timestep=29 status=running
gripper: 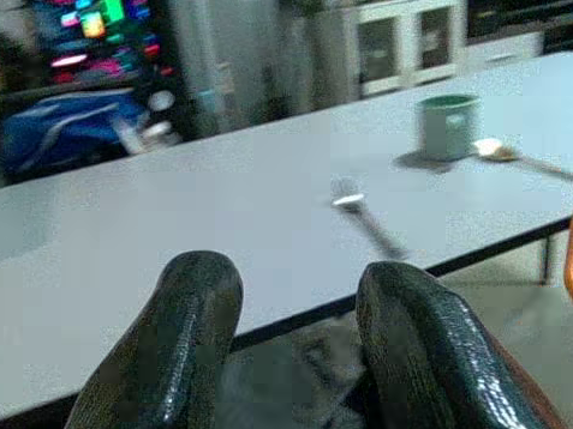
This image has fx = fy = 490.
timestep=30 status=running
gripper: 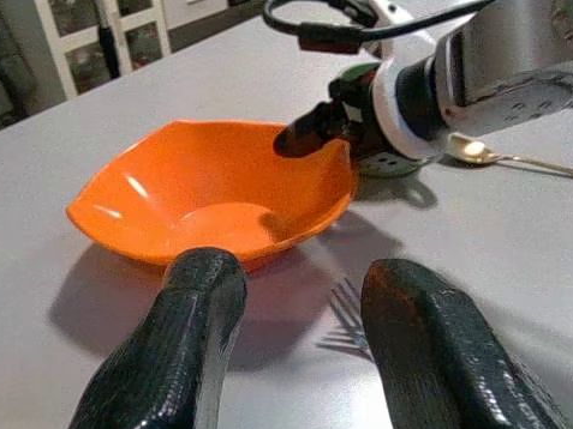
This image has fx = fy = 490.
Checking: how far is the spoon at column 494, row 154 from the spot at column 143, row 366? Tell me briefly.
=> About 0.420 m.
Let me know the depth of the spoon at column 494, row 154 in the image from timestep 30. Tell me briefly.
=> Maybe 0.426 m.
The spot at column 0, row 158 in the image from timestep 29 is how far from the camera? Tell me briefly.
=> 0.929 m from the camera.
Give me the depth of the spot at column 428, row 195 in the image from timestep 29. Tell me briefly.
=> I'd estimate 0.536 m.
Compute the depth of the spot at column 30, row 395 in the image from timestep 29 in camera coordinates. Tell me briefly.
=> It's 0.331 m away.
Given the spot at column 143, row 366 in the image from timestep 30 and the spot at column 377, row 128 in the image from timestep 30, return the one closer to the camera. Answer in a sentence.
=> The spot at column 143, row 366 in the image from timestep 30 is closer to the camera.
